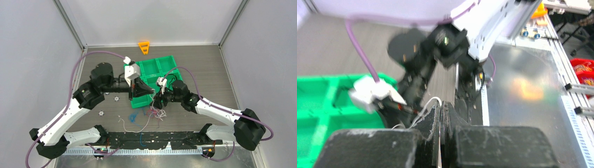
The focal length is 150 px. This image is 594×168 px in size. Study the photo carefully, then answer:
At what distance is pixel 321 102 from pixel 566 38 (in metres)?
2.827

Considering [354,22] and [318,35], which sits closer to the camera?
[318,35]

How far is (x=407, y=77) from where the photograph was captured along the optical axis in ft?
0.984

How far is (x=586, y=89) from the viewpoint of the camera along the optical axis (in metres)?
0.670

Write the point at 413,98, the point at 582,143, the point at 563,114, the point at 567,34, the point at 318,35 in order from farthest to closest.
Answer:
the point at 567,34, the point at 318,35, the point at 563,114, the point at 582,143, the point at 413,98

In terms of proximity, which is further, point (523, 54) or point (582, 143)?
point (523, 54)

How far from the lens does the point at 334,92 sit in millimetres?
446

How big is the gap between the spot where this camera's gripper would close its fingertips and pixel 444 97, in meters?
0.430

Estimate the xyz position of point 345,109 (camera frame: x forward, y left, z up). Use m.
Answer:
(0.425, 0.283, -0.070)

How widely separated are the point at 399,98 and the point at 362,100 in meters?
0.062

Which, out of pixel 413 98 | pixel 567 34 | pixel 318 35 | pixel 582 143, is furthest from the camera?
pixel 567 34

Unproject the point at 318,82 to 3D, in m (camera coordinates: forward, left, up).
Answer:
(0.467, 0.396, 0.005)

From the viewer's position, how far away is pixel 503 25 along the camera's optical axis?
16.28 inches

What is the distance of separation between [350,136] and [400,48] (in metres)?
0.232

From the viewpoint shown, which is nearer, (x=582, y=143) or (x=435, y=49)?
(x=435, y=49)

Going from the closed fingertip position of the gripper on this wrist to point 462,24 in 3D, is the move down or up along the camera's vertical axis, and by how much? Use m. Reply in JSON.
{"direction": "up", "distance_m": 0.140}

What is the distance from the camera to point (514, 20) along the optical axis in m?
0.735

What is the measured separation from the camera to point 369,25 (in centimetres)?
72.9

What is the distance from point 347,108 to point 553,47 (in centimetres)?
99.9

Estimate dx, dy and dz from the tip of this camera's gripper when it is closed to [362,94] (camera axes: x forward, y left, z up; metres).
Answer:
(0.075, 0.121, 0.004)

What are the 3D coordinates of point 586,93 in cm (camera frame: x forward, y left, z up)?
(67.8, -63.6, -4.2)

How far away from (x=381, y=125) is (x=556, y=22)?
1.418 m

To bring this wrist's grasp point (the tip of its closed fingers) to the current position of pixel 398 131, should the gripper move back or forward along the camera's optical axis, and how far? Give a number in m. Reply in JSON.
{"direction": "back", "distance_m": 0.116}

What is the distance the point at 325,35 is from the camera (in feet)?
2.159

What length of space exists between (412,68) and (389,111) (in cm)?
8.5

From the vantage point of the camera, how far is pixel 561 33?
211.3 centimetres

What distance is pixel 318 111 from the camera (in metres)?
0.413
